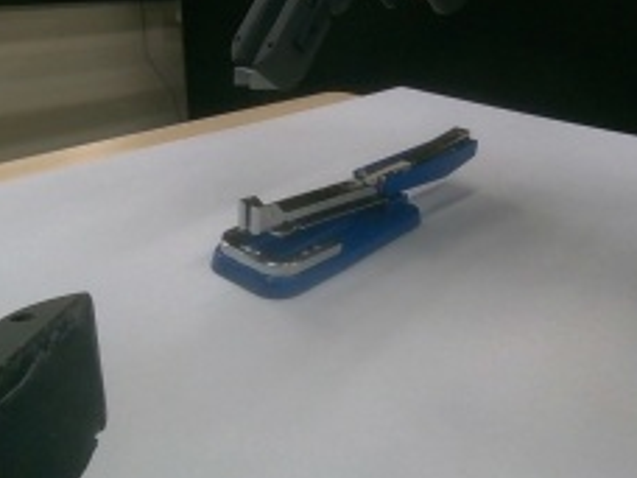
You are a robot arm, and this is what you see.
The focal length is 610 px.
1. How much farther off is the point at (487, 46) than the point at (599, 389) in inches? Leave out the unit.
26
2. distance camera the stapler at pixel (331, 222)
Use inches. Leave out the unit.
13
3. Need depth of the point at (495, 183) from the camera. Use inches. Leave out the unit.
18
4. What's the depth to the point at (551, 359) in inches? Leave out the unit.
10
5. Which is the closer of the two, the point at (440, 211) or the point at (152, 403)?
point at (152, 403)
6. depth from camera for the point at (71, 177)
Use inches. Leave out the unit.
17
